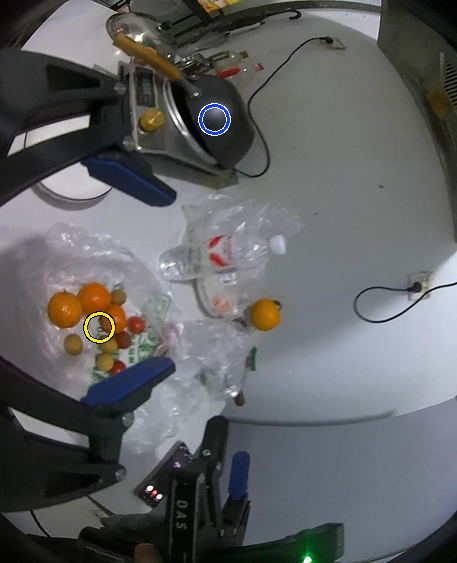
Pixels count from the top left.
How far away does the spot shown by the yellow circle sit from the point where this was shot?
Looks like 254mm.

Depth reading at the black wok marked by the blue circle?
Approximately 381mm.

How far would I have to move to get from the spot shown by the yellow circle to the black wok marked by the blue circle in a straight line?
roughly 463mm

